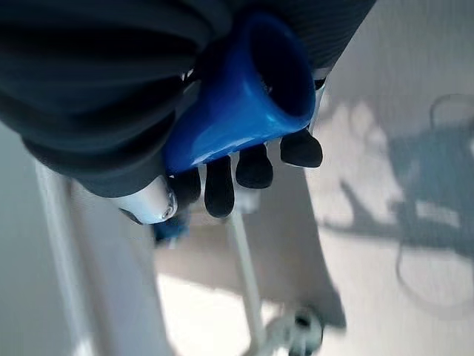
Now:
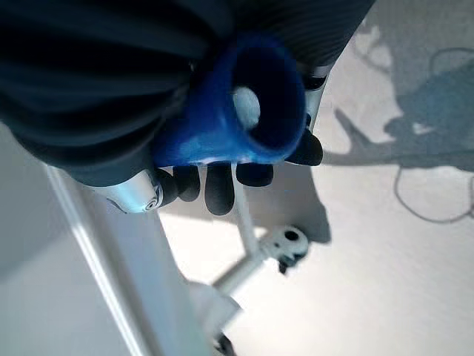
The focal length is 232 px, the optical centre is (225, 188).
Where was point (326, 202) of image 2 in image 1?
[337, 279]
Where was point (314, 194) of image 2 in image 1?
[323, 269]
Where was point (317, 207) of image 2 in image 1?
[328, 283]
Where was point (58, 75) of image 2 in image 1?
on the gripper
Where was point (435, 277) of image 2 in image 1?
out of view
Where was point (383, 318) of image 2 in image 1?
out of view
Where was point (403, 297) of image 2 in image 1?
out of view
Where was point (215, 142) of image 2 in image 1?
on the gripper
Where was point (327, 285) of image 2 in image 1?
out of view
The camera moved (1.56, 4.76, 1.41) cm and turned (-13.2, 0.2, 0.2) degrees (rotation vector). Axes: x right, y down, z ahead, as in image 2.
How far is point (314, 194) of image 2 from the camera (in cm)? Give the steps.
In image 1: (323, 269)
Lens distortion: small
Corrected for the turn = (323, 269) rotated by (13.2, -0.2, -0.2) degrees = (317, 212)
Disparity in y = 212 - 194 = 18 px
Pixels from centre = 212 - 188 = 24 px
Depth = (focal length * move down - pixels from centre * move ahead) / disparity = (232 * 4.76 - 24 * 1.41) / 18 = (1104.32 - 33.84) / 18 = 1070.48 / 18 = 59.5 cm
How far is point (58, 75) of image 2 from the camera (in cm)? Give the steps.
In image 1: it moves with the camera, so can't triangulate
Estimated depth: about 4.5 cm
